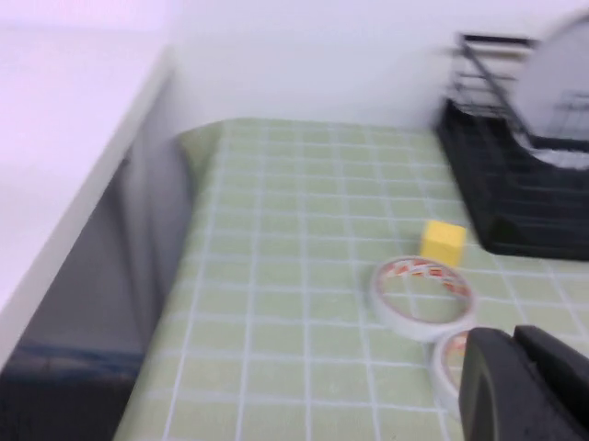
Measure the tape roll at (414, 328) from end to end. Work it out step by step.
True span ≈ 9.3 cm
Edge pixels: (369, 296), (476, 302)
Apparent span = √((476 − 369)² + (302 − 296)²) = 107 px
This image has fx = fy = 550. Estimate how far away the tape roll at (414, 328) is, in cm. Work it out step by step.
Depth = focal length × true span ÷ apparent span = 550 × 9.3 ÷ 107 = 47.8 cm
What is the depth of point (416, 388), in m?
0.428
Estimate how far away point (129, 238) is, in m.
0.900
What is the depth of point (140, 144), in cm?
80.3
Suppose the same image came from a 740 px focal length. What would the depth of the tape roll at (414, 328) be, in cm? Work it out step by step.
Depth = focal length × true span ÷ apparent span = 740 × 9.3 ÷ 107 = 64.3 cm
